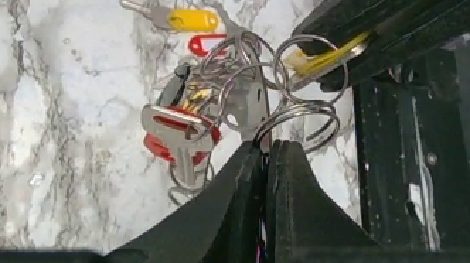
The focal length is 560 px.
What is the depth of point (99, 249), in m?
0.410
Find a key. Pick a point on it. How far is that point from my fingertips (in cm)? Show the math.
Where the fingertips would meet: at (268, 154), depth ~ 14.9 cm
Key: at (172, 20), depth ~ 51.4 cm
Forward = object depth - fingertip depth = 51.4 - 14.9 = 36.5 cm
Right of the fingertips ~ -10.7 cm
Down from the fingertips ~ -7.9 cm
Distance = sqrt(forward**2 + right**2 + down**2) = sqrt(36.5**2 + (-10.7)**2 + (-7.9)**2) = 38.8 cm
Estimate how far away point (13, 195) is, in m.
0.402
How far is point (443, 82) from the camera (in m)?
0.615
